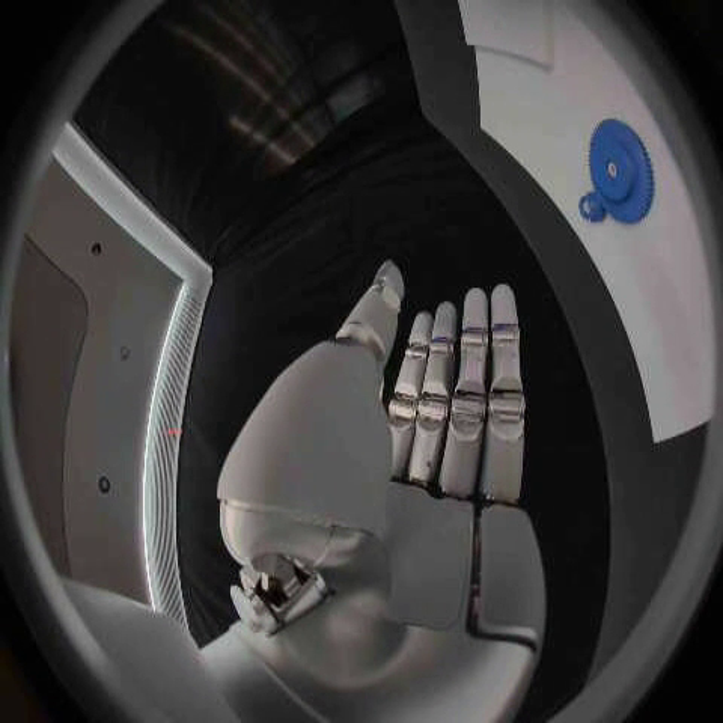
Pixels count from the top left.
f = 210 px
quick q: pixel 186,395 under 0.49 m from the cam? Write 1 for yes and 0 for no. 0
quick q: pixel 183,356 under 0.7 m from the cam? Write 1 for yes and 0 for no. 0
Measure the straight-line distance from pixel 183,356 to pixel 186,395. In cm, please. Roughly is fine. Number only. 22
